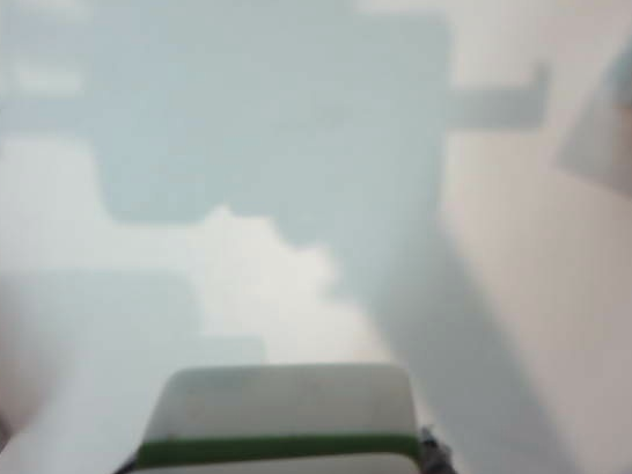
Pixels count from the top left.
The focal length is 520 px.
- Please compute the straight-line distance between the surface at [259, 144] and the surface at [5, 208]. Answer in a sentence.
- The distance is about 9.4 centimetres.
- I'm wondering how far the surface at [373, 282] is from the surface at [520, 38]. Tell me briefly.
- About 9.8 centimetres apart.
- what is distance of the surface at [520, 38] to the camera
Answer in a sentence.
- It's roughly 17.0 centimetres from the lens.
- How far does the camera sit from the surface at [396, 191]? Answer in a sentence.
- I'd say 18.7 centimetres.
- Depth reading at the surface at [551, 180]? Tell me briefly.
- Depth: 18.5 centimetres.
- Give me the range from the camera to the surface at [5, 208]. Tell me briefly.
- Maybe 19.3 centimetres.
